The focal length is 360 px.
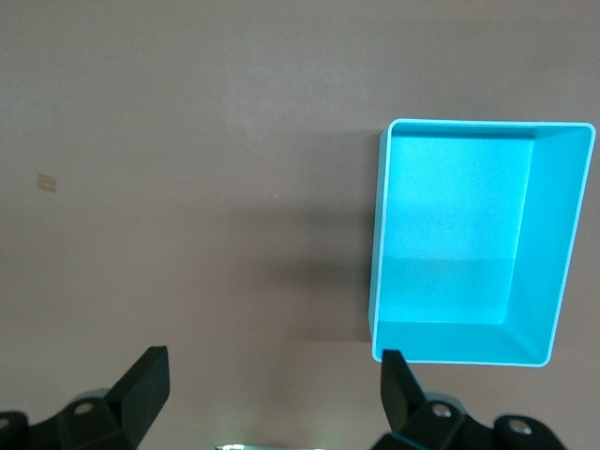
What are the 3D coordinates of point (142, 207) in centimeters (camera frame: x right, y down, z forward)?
(-24.5, -2.9, 55.6)

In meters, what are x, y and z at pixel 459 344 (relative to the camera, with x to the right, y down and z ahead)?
(0.229, 0.172, 0.525)

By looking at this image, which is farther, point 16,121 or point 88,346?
point 88,346

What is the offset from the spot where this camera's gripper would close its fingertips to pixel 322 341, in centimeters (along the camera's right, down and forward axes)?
(4.5, 13.1, 43.5)

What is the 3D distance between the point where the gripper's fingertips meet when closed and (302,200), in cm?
39.5

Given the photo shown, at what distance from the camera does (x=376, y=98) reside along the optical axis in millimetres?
511

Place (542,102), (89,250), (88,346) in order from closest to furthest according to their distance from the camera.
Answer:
(542,102), (89,250), (88,346)

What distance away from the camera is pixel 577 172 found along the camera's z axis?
0.435 metres

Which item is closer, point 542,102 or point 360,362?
point 542,102

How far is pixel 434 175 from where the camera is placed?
1.742ft

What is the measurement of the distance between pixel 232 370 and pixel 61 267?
326 millimetres

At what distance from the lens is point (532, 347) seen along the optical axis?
50.8 cm

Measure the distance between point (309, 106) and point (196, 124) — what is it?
6.55 inches

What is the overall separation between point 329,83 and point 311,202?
0.561ft

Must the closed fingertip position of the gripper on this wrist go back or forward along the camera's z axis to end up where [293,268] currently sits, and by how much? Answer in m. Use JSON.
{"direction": "forward", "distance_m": 0.408}

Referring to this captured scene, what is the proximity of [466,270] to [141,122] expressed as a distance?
540 millimetres

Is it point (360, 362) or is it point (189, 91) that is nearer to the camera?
point (189, 91)

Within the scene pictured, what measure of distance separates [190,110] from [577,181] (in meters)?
0.515

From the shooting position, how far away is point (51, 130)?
534 mm

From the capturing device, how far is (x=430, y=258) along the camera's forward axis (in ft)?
1.838

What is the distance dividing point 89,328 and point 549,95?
796 mm

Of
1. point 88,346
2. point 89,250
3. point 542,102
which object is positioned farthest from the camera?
point 88,346

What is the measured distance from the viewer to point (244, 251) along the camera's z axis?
56.8cm

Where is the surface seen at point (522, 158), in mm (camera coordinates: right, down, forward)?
(319, -98, 521)

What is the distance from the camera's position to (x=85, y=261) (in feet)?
1.900

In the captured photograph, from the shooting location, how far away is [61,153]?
0.541 metres

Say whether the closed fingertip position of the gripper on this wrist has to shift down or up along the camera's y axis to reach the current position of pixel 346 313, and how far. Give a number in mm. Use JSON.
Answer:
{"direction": "down", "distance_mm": 81}
